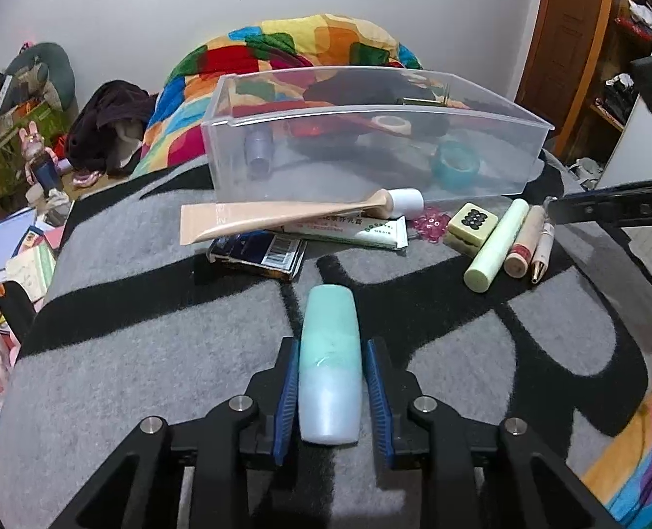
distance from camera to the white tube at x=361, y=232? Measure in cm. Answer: About 17.1 cm.
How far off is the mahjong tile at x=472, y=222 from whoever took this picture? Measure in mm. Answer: About 169 mm.
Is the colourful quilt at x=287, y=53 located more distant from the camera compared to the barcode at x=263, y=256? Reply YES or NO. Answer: YES.
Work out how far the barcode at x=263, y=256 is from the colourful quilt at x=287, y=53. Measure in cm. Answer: About 80.0 cm.
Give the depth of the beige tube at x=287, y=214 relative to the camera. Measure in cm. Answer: About 15.5 cm.
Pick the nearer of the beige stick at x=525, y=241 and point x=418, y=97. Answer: The beige stick at x=525, y=241.
